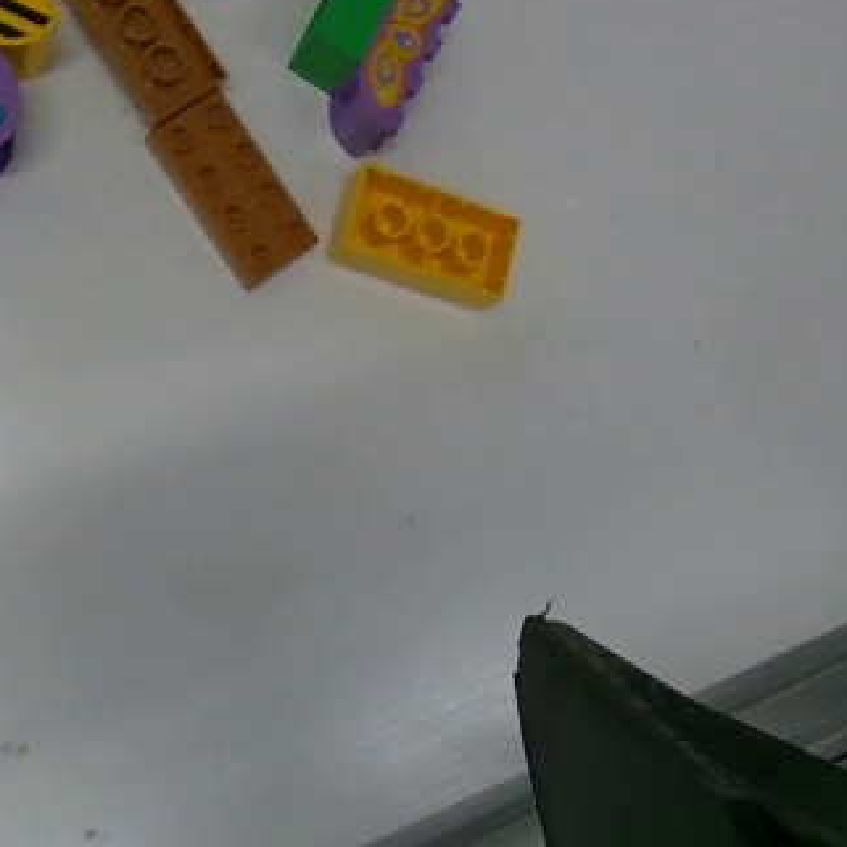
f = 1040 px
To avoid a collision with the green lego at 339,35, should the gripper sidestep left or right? left
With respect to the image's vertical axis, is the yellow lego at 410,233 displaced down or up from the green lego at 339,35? down
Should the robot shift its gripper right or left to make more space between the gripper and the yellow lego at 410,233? left
